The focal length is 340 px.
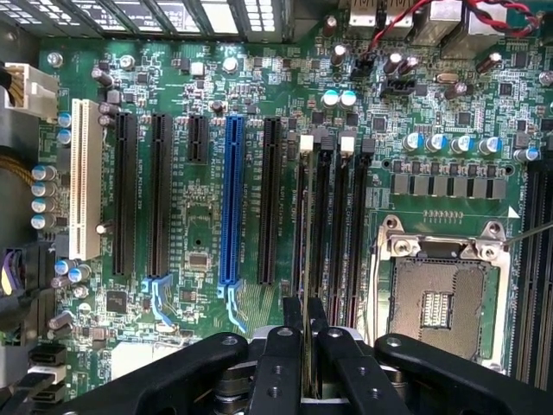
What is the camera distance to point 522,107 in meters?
0.18

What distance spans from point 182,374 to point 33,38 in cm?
20.6

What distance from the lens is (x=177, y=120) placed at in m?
0.19

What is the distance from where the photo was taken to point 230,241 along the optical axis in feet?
0.60

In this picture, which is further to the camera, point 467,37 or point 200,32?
point 200,32

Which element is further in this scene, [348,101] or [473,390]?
[348,101]

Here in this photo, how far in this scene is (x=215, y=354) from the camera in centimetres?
9.6

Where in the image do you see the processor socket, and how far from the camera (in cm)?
(440,303), 18.7 cm

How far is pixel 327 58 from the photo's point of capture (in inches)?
7.29

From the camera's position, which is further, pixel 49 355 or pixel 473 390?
pixel 49 355

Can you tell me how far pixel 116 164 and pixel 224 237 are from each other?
7.2 cm

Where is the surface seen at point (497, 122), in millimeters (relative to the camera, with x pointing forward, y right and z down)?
(182, 120, -48)

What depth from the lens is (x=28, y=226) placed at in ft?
0.63

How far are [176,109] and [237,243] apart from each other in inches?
3.24

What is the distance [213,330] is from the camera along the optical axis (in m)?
0.20

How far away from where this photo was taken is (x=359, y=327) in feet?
0.62

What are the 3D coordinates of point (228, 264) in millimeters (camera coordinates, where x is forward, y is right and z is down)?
(183, -25, 29)

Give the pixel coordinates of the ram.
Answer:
(307, 241)

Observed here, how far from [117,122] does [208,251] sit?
0.09 metres
